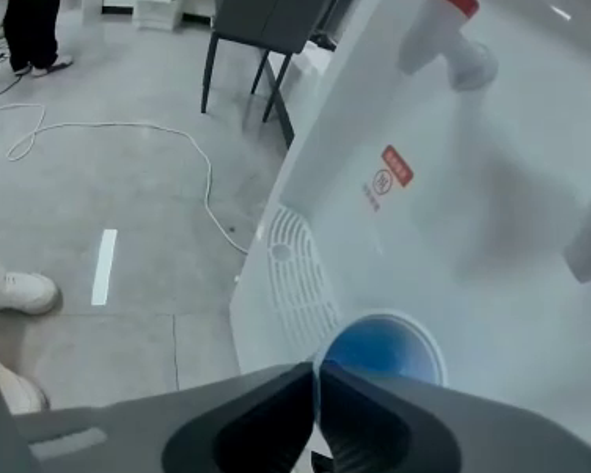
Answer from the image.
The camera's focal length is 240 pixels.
(1) Check if the cup @ (384, 352) is closer to camera than the drip tray grille @ (299, 271).
A. Yes B. No
Solution: A.
(2) Distance to the surface at (296, 124) exceeds distance to the surface at (312, 230) by how much?
A. 44.5 inches B. 64.0 inches C. 30.9 inches D. 92.2 inches
Solution: C.
(3) what is distance between the surface at (517, 244) and the cup @ (384, 352)
A. 6.9 inches B. 13.5 inches C. 3.6 inches
Solution: C.
(4) From the camera's point of view, is the surface at (492, 365) more than 2 inches away?
A. Yes B. No
Solution: A.
